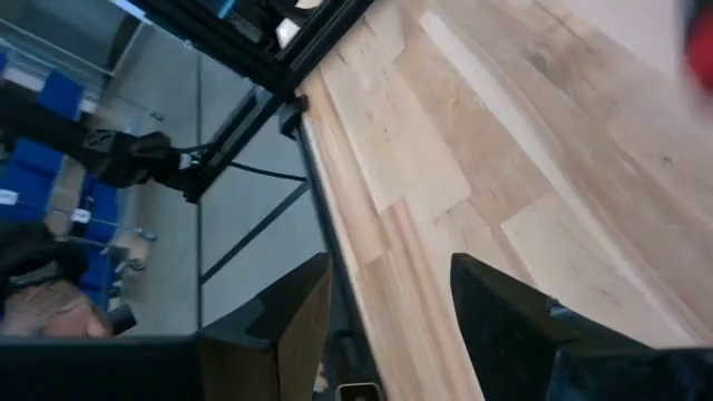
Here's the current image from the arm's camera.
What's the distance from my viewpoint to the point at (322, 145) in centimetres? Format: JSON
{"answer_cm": 43}
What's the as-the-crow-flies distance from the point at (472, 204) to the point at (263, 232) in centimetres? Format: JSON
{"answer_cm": 194}
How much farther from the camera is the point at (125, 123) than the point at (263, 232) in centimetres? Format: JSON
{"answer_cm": 231}
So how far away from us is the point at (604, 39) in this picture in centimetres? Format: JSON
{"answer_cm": 25}
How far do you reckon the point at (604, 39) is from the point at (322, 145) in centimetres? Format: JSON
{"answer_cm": 29}
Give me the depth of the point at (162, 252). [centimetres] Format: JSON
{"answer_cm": 303}
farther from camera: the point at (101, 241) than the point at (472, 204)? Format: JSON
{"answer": true}
